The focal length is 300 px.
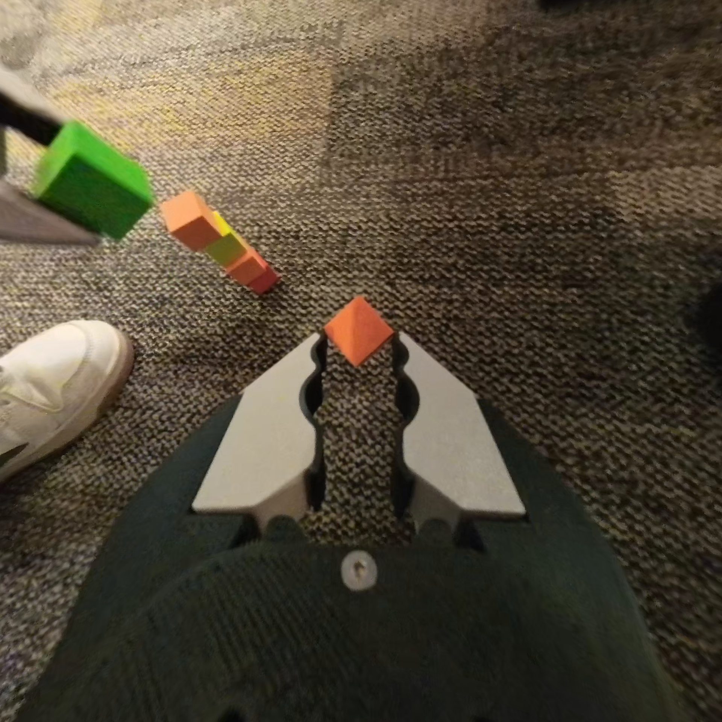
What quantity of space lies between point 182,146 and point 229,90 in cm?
9.7

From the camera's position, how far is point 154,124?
1.287 feet

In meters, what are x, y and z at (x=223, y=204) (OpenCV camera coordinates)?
(-0.154, -0.176, 0.339)

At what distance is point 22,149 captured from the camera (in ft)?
1.38

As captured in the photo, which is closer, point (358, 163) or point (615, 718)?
point (615, 718)

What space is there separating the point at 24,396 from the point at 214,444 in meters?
0.29

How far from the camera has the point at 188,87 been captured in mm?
400

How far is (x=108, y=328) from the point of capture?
11.33 inches

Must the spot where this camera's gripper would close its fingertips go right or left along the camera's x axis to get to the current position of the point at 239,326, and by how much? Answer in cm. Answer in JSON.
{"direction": "left", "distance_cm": 11.8}

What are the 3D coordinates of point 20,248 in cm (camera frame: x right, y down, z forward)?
(-41.6, -13.7, 37.0)

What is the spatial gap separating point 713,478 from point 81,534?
0.49 meters

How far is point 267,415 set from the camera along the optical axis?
8.6 centimetres

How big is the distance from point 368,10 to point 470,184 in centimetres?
30.1

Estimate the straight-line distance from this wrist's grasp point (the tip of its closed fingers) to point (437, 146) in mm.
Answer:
274

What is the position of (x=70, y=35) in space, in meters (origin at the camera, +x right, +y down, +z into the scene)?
(-0.457, -0.512, 0.476)

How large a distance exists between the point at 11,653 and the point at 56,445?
0.536 feet

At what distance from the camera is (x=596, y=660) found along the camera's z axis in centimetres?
4.1

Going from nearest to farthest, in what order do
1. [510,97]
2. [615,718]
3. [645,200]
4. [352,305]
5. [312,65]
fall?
1. [615,718]
2. [352,305]
3. [645,200]
4. [510,97]
5. [312,65]

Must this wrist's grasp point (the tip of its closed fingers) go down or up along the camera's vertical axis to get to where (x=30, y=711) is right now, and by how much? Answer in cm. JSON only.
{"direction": "down", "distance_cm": 6.0}

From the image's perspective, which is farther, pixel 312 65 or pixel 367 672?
pixel 312 65

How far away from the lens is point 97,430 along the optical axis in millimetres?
289

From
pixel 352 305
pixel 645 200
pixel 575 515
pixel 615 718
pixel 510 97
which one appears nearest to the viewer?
pixel 615 718

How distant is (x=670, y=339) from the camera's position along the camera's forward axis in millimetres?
231

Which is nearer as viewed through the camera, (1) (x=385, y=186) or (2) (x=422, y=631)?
(2) (x=422, y=631)

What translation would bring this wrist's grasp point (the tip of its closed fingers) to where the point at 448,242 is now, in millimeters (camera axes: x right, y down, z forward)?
(81, -96, 130)

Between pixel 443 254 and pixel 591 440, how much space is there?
191mm

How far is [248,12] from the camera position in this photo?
1.380ft
